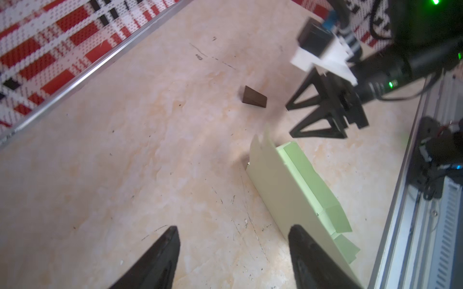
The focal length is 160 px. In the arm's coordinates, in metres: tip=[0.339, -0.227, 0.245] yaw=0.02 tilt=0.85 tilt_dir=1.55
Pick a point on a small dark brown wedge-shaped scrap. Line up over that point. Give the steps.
Small dark brown wedge-shaped scrap: at (253, 97)
Spot straight below the gripper: (227, 220)
Error right in the image: about 0.059 m
Error up in the image: about 0.249 m
Image right, in the arm's axes = (cos(yaw), sin(yaw)) = (cos(0.02), sin(0.02)) = (1.000, 0.020)
Image up, in the arm's axes = (-sin(yaw), cos(yaw)) = (-0.020, 1.000)
Move = error right * image right + error up * image up = 0.059 * (1.000, 0.020) + 0.249 * (-0.020, 1.000) = (0.054, 0.250) m
Target = tip + move = (0.339, -0.227) + (0.054, 0.250) = (0.393, 0.023) m
Length of the move = sqrt(0.054^2 + 0.250^2) = 0.256 m
Lined up to begin with (within 0.02 m)? 0.256 >= 0.02, so no
